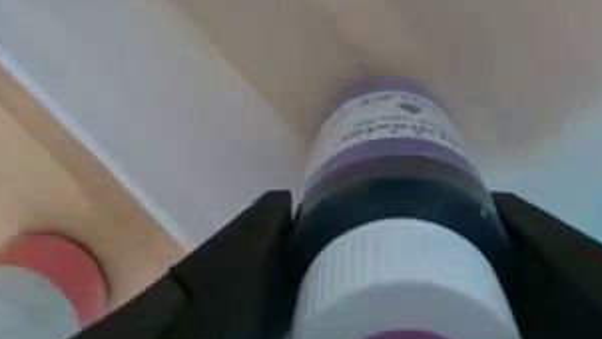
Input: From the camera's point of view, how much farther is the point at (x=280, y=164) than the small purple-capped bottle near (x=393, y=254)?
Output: approximately 9.8 centimetres
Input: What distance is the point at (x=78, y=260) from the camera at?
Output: approximately 17.9 centimetres
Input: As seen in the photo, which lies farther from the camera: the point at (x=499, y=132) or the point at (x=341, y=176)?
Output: the point at (x=499, y=132)
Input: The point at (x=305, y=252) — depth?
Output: approximately 8.7 centimetres
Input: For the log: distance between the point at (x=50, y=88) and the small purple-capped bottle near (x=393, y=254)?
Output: approximately 12.7 centimetres
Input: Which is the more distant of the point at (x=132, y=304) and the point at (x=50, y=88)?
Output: the point at (x=50, y=88)
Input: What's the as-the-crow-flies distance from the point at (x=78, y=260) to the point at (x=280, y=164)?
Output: approximately 6.0 centimetres
